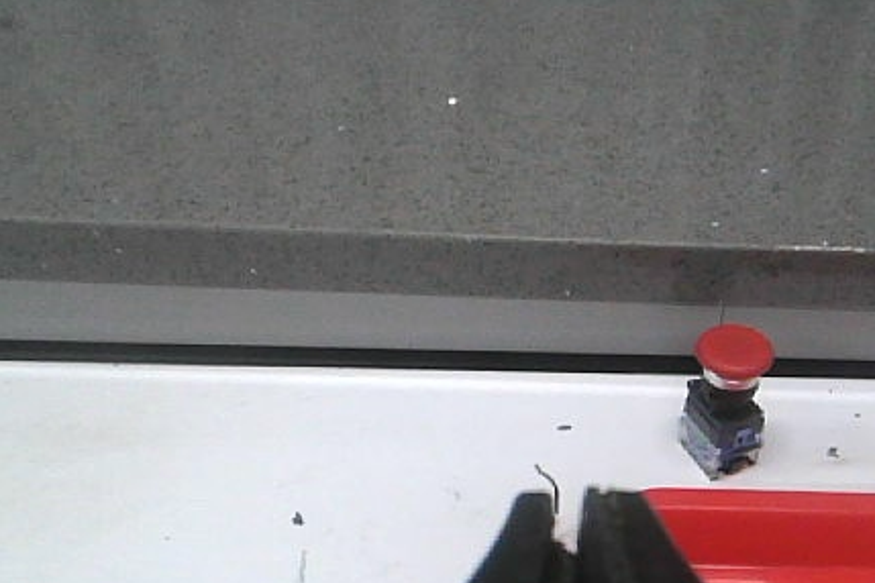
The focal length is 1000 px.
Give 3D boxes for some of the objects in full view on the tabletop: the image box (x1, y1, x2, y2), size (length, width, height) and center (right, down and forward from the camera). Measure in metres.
small jar with red lid: [679, 324, 775, 479], [0.035, 0.034, 0.075], [0.146, 0.060, 0.494] m

